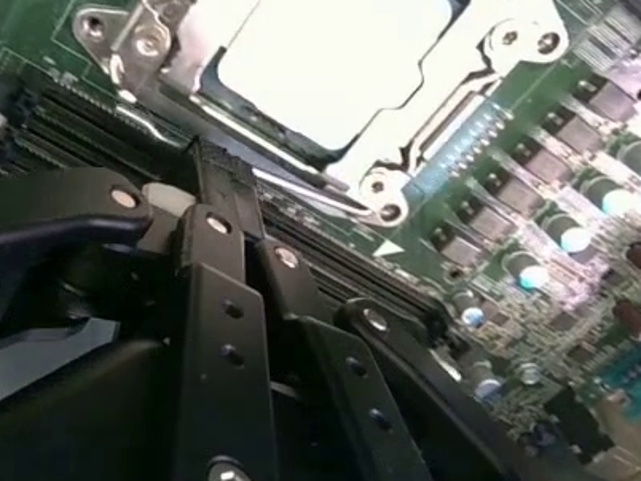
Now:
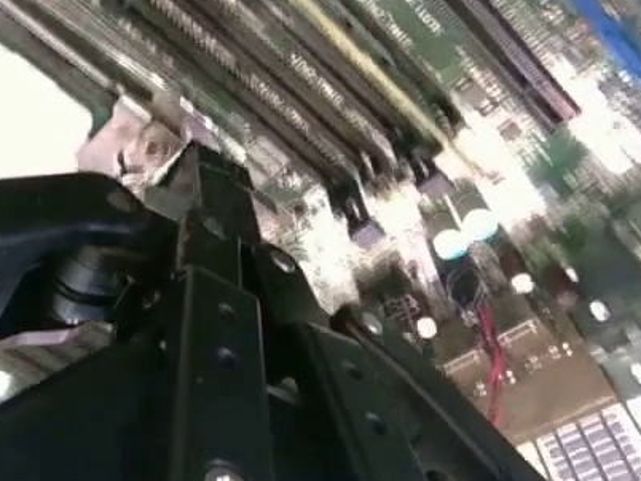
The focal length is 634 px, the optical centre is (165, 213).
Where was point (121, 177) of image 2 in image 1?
[469, 82]
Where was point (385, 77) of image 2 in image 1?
out of view
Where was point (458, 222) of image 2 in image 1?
out of view
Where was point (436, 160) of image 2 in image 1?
out of view
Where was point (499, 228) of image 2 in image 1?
out of view
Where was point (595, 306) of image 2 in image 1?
out of view
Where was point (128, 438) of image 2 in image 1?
on the gripper
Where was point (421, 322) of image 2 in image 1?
out of view
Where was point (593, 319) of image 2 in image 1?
out of view
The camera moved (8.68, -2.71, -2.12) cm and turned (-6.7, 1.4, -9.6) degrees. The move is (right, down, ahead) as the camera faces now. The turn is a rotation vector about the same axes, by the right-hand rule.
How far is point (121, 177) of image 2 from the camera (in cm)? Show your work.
Same point in image 1: (469, 82)
Lens distortion: small
With the camera's turn undone = (469, 82) rotated by (6.7, -1.4, 9.6) degrees = (482, 58)
Shift in x = 482 - 121 = 361 px
Pixels from centre = 482 - 165 = 317 px
Depth = (focal length * move right - pixels from centre * move ahead) / shift = (634 * 8.68 - 317 * (-2.12)) / 361 = (5503.12 - (-672.04)) / 361 = 6175.16 / 361 = 17.1 cm
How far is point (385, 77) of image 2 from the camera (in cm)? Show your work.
Same point in image 1: out of view, so can't triangulate
Depth ~ 15.1 cm
